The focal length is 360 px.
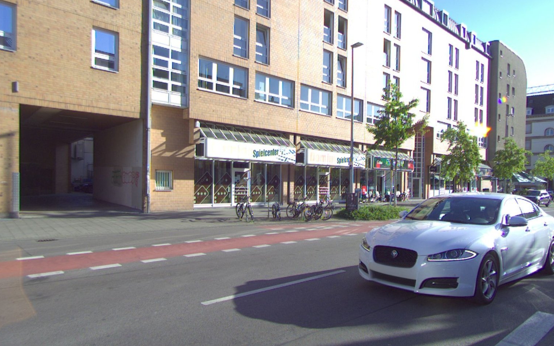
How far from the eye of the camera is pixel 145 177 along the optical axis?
17141 mm

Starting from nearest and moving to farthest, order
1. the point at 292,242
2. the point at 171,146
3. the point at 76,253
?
1. the point at 76,253
2. the point at 292,242
3. the point at 171,146

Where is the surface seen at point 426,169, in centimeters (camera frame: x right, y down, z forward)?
(1530, -32, 3821)

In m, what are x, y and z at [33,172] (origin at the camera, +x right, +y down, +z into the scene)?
(-17.48, -0.04, 25.33)

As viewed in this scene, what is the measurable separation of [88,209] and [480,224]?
15883mm

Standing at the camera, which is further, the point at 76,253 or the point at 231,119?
the point at 231,119

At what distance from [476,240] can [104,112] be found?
15435 millimetres

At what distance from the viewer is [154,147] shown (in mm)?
18147

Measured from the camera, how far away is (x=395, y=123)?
69.2 ft

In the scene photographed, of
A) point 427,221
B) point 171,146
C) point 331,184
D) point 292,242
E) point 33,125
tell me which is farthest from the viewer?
point 331,184

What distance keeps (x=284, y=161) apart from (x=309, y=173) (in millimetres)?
4113

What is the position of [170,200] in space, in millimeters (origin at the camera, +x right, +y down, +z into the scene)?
(-5578, 1389, 18720)

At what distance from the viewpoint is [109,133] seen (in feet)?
68.4

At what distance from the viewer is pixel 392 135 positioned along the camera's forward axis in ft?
73.2

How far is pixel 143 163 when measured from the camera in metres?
17.1

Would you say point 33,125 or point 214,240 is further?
point 33,125

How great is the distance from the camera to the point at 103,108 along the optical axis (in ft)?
52.1

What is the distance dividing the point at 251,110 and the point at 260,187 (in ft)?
15.6

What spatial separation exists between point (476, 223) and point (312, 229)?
801 cm

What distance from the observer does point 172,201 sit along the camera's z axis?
61.7 feet

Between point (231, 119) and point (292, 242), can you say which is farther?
point (231, 119)

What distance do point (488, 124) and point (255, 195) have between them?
37830 mm

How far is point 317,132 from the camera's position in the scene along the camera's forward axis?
83.7 feet
